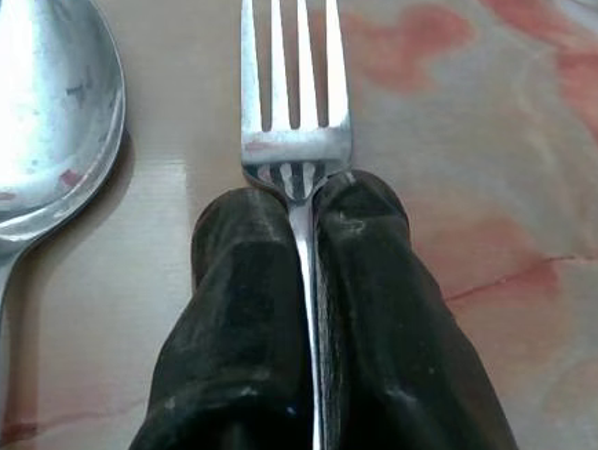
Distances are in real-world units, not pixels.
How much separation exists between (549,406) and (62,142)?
100mm

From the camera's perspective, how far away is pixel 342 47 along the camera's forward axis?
0.137m

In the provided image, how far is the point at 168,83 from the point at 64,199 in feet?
0.122

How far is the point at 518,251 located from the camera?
4.51 inches

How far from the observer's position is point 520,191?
0.405ft

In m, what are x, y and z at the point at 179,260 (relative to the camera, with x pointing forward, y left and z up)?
(0.097, 0.021, -0.006)

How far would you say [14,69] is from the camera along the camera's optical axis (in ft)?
0.330

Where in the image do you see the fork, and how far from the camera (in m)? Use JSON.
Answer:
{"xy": [298, 145], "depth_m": 0.122}

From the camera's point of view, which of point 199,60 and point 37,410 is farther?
point 199,60

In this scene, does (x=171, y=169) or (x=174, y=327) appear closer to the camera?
(x=174, y=327)

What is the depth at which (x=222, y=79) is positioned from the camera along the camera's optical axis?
123 mm

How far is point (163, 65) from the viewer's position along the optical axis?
4.84 inches

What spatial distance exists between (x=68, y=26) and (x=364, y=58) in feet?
0.220

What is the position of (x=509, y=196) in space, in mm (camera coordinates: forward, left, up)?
(122, -45, 6)

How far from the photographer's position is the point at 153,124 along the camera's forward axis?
0.113m

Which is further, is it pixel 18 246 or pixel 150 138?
pixel 150 138

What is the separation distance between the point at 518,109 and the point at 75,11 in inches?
4.02

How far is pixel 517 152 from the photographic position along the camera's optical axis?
0.130m
